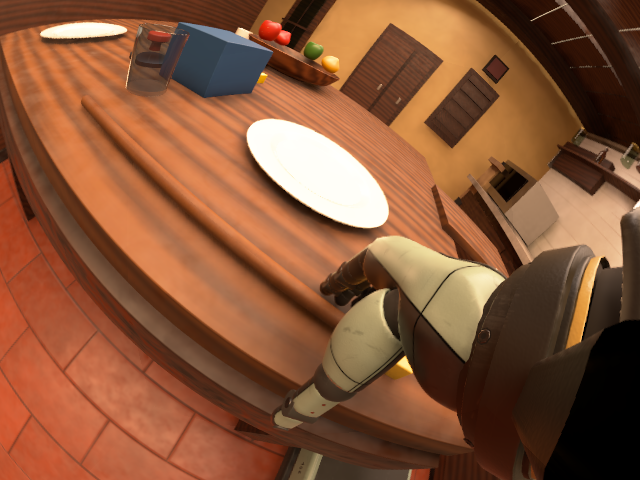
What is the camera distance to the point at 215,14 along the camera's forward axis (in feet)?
4.51

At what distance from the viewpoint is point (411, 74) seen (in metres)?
2.44

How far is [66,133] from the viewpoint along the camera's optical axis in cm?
14.8

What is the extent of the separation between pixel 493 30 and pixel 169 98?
381.1 cm

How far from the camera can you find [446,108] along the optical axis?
8.318 ft

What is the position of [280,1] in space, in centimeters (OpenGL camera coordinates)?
(-57.1, 344.8, -233.2)

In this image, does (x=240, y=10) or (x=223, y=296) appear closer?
(x=223, y=296)

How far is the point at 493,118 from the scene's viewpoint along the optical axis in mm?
2448

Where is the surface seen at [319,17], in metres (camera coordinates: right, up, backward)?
(-0.007, 2.962, -2.330)

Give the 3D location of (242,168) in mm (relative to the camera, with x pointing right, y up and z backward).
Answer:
(-94, 86, -279)

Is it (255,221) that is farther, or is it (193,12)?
(193,12)

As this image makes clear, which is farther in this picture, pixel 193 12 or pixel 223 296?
pixel 193 12

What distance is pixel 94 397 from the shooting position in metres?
0.46

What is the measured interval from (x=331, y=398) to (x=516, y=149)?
3917 mm

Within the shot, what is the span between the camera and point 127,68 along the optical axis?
0.28m

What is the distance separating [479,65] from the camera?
7.011ft

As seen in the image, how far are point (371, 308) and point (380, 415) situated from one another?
5.94 inches

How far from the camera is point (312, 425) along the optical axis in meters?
0.18

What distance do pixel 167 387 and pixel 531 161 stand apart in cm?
439.1

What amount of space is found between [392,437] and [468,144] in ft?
11.75

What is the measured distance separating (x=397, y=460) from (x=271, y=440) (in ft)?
1.73

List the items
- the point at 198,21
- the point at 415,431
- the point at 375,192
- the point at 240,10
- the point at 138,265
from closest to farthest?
the point at 138,265 → the point at 415,431 → the point at 375,192 → the point at 198,21 → the point at 240,10

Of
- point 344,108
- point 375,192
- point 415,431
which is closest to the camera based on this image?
point 415,431
